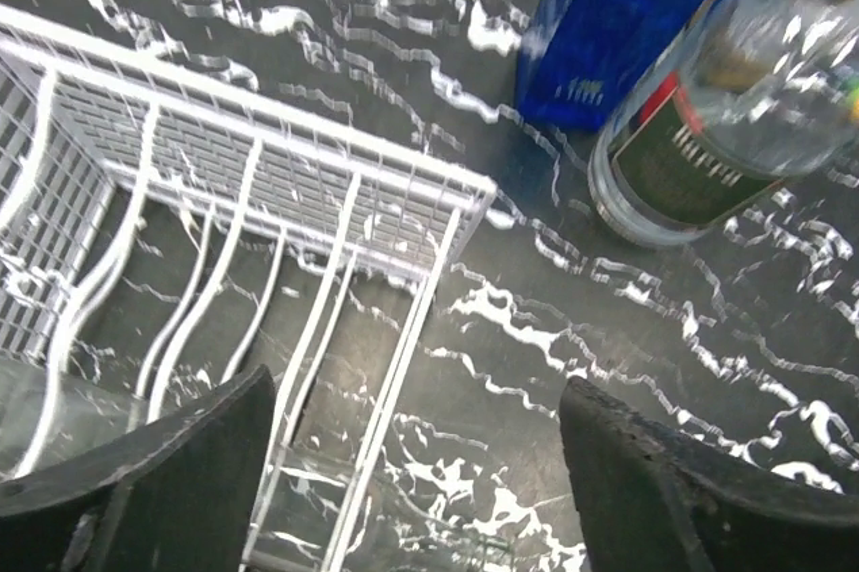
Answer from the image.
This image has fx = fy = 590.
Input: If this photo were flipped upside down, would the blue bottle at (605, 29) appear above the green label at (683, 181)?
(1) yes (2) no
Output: (2)
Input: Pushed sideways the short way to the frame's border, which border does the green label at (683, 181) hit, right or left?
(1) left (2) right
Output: (2)
